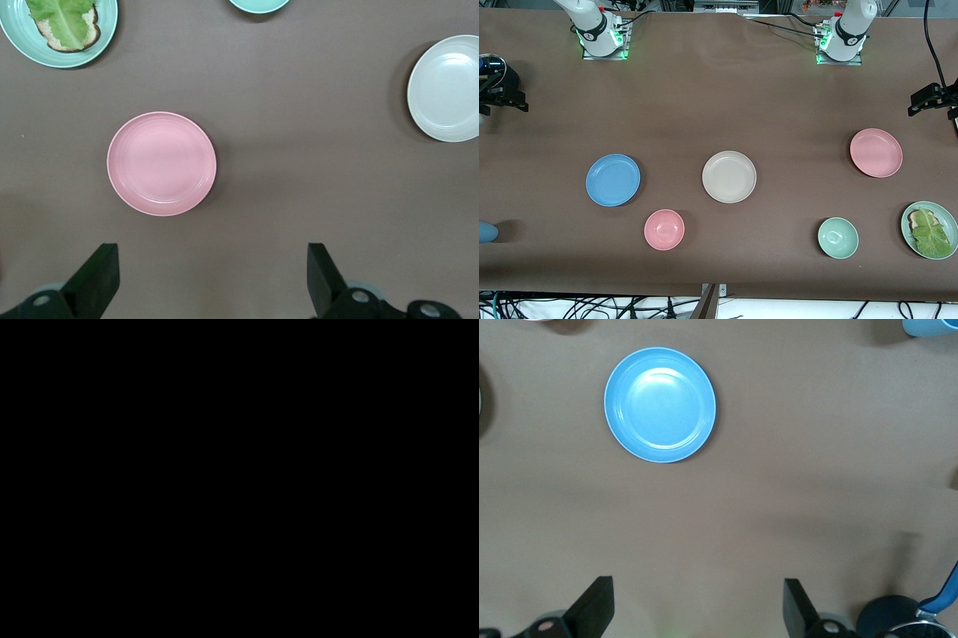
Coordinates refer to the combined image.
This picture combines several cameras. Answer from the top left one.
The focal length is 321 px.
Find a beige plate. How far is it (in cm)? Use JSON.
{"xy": [452, 89], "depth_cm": 59.7}
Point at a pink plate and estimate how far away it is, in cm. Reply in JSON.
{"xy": [161, 162], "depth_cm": 60.4}
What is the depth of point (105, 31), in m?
0.56
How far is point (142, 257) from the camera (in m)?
0.64
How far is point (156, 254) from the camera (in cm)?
63.6
